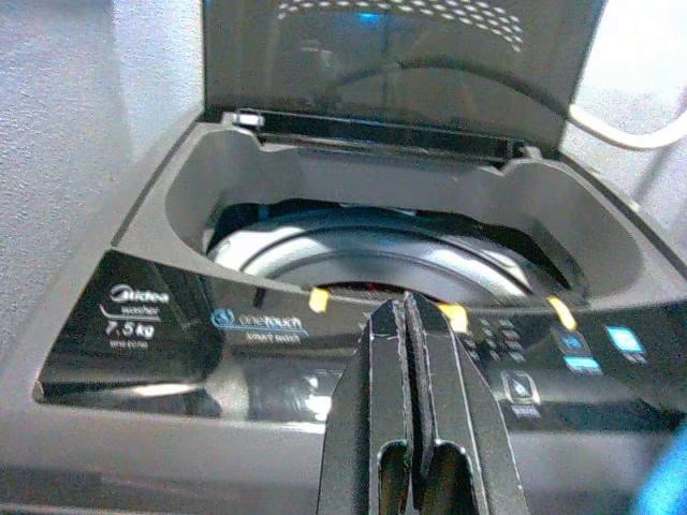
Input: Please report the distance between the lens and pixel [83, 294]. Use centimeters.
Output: 22.9 cm
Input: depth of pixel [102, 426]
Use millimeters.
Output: 183 mm
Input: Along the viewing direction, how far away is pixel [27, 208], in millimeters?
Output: 416 mm
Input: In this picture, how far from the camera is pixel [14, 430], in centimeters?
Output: 17.9 cm
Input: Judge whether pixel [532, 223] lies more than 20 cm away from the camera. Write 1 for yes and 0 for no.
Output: 1
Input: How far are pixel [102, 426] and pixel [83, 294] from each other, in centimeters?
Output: 7.8 cm
